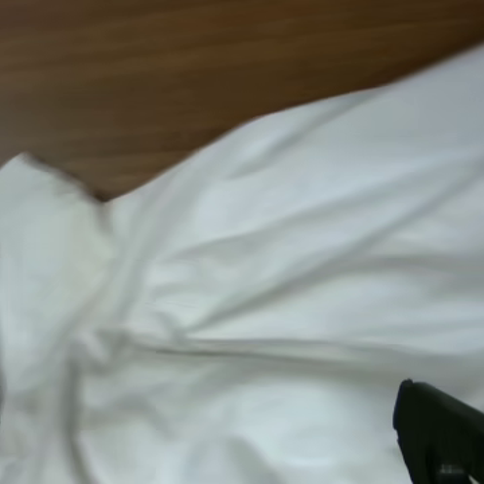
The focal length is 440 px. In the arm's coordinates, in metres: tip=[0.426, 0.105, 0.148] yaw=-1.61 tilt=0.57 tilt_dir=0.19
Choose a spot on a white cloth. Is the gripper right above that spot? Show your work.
White cloth: at (196, 321)
Going straight down, the gripper lands at: (235, 335)
Error right in the image ~ -0.022 m
Error up in the image ~ 0.006 m
Image right, in the arm's axes = (cos(yaw), sin(yaw)) = (cos(-1.61), sin(-1.61)) = (-0.039, -0.999)
Image up, in the arm's axes = (-sin(yaw), cos(yaw)) = (0.999, -0.039)
Move = error right * image right + error up * image up = -0.022 * (-0.039, -0.999) + 0.006 * (0.999, -0.039) = (0.007, 0.022) m
Target = tip + move = (0.426, 0.105) + (0.007, 0.022) = (0.433, 0.127) m
Length of the move = sqrt(0.007**2 + 0.022**2) = 0.023 m
Lined up (within 0.02 m)? 0.023 >= 0.02, so no
